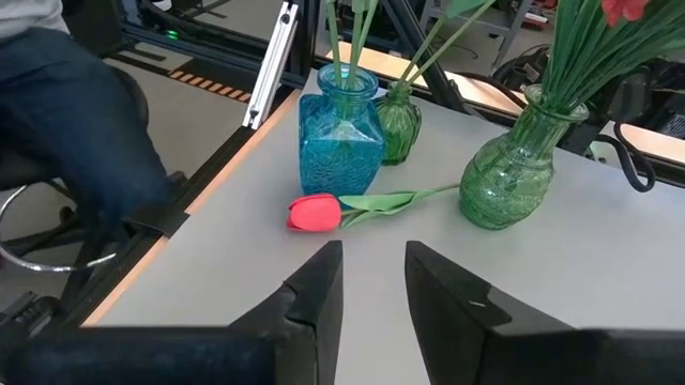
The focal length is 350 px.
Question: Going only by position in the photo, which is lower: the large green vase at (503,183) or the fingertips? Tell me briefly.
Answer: The fingertips are lower in the photo.

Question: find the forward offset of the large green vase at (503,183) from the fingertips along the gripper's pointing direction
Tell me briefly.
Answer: 19.2 centimeters along the approach axis.

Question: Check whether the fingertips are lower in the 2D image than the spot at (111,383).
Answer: No.

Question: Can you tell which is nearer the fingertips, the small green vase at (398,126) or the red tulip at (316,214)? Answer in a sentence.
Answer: It's the red tulip that's closer.

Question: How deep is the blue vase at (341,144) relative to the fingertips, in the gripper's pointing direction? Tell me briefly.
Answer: Approx. 16.4 centimeters.

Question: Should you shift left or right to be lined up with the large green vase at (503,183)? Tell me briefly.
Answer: My answer: right.

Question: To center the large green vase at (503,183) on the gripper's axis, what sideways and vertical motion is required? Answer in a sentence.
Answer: You'd move 12.9 centimeters right and 4.2 centimeters down.

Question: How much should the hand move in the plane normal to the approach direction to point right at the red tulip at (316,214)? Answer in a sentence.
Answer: It's 3.4 centimeters left and 6.1 centimeters down in the gripper's frame.

